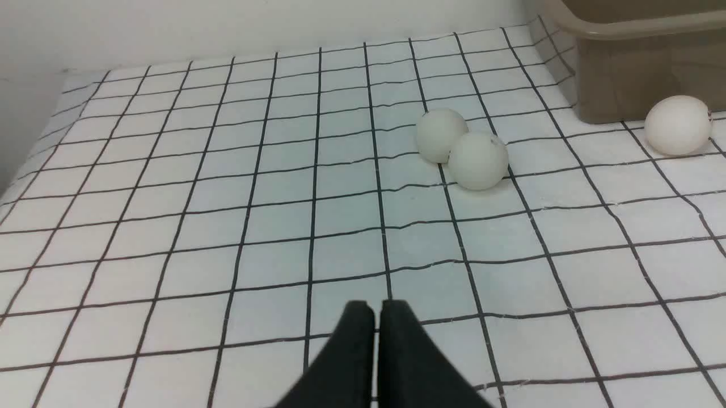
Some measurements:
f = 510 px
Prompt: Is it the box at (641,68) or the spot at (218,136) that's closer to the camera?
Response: I'd say the box at (641,68).

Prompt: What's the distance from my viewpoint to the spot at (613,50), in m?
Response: Somewhere near 0.330 metres.

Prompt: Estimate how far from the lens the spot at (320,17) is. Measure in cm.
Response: About 53.5 centimetres.

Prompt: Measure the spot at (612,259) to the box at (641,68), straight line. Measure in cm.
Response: About 13.9 centimetres, straight-line.

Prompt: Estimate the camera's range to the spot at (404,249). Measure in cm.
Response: The camera is 31.8 centimetres from the spot at (404,249).

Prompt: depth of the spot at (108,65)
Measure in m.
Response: About 0.574 metres from the camera.

